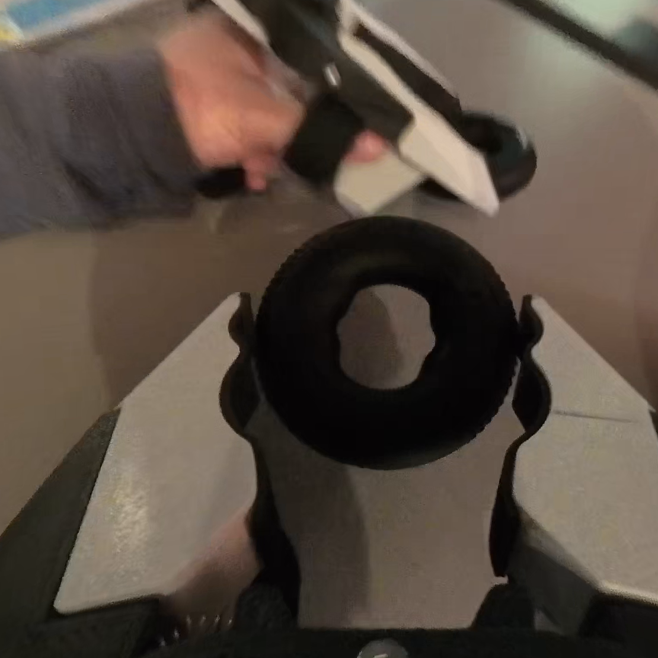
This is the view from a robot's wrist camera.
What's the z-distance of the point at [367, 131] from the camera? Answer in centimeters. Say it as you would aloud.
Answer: Twenty-one centimetres.
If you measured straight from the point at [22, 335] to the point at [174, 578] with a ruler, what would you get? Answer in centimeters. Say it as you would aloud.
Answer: Twenty centimetres.
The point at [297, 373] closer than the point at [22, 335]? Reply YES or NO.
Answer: YES.
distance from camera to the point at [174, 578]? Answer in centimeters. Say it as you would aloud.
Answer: Seven centimetres.
